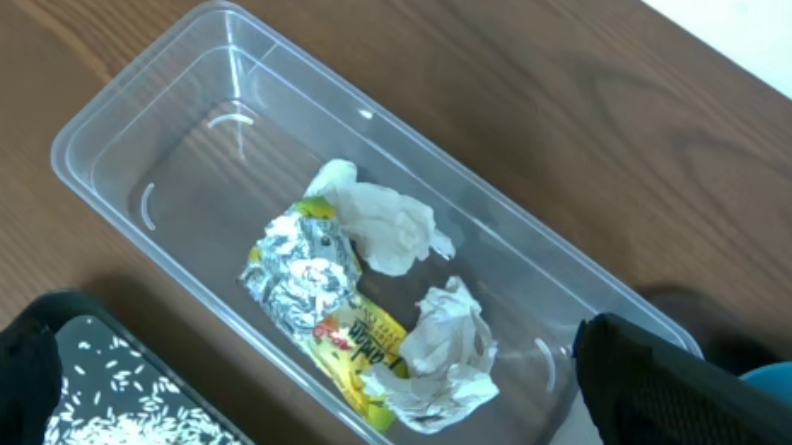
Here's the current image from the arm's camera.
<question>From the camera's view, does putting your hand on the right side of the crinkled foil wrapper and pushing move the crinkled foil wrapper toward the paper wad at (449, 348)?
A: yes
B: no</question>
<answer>B</answer>
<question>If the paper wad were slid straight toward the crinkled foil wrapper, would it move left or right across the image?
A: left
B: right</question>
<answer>A</answer>
